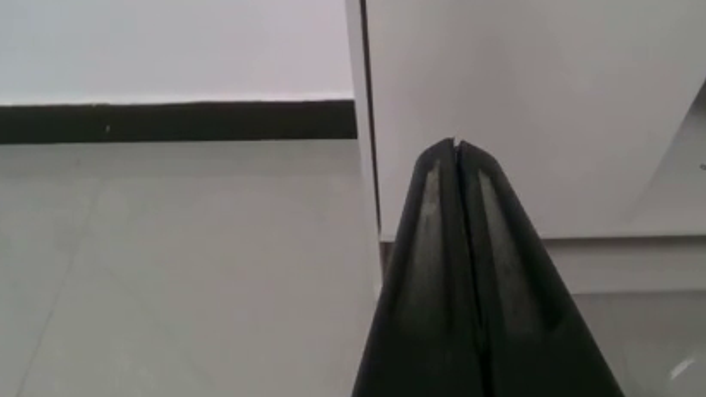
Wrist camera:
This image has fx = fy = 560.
[request] Depth estimate for the surface at <167, 387>, please.
[reply] The camera is 54.9 cm from the surface at <167, 387>.
[request] Where in the image do you see any floor tiles, and how far from the camera (in cm)?
[reply] <703, 372>, 51.0 cm
